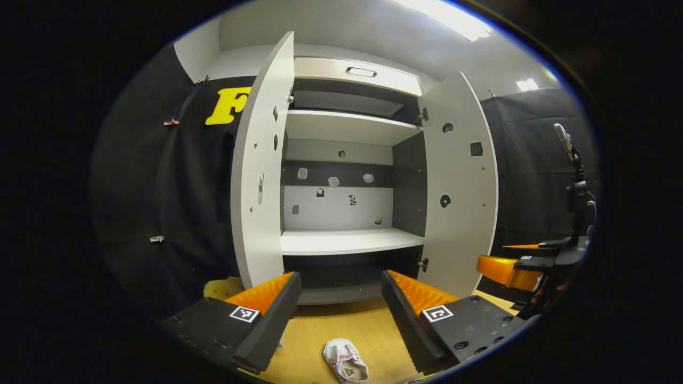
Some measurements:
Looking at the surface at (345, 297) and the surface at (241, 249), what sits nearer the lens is the surface at (241, 249).
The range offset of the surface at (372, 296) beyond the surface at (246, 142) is 265 millimetres.
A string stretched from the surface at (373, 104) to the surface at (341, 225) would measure 612 millimetres.
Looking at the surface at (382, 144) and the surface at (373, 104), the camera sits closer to the surface at (373, 104).
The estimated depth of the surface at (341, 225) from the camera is 713 millimetres.
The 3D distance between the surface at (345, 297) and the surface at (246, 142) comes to 530 millimetres.
